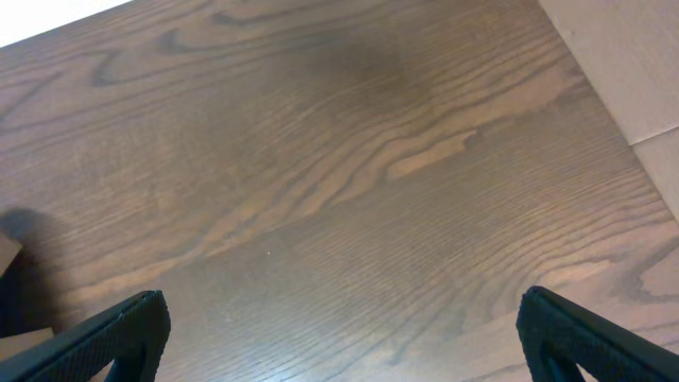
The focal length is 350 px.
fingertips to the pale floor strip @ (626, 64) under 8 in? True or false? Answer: False.
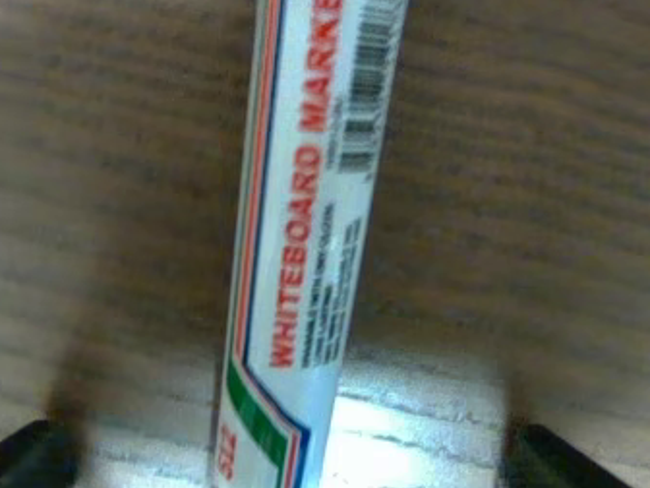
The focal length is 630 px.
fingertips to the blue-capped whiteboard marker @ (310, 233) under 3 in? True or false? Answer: True.
